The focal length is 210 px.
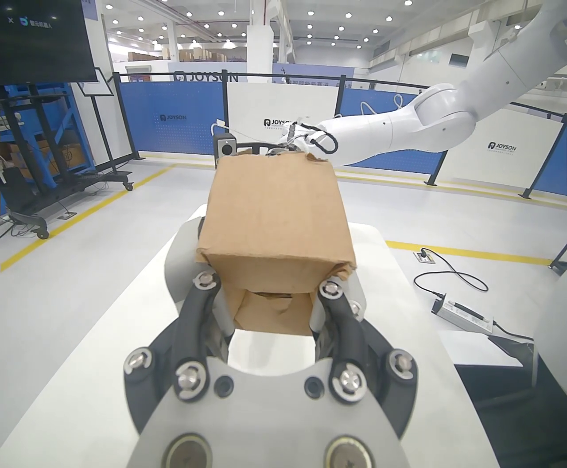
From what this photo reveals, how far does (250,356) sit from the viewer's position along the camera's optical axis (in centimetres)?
31.5

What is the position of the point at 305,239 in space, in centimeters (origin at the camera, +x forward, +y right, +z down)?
(9.1, 1.5, 0.0)

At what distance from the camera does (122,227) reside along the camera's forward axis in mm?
1666

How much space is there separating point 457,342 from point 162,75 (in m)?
3.869

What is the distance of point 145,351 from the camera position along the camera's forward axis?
7.0cm

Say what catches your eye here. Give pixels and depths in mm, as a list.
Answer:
- carton [274,222]: 95 mm

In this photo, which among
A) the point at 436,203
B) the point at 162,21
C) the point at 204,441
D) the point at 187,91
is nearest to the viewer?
the point at 204,441

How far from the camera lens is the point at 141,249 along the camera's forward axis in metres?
1.453

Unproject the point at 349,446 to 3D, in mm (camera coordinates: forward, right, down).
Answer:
(46, 18, 49)

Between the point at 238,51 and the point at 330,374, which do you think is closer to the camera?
the point at 330,374

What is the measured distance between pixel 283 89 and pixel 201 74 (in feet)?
3.545

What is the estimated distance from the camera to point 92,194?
2.133 m

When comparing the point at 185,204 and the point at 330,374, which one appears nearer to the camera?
the point at 330,374

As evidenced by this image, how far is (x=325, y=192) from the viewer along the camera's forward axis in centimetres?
10.6

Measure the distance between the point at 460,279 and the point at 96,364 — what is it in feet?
6.139

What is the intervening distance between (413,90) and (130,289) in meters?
3.853

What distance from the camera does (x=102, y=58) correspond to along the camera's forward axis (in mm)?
2382

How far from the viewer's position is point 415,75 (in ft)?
15.556
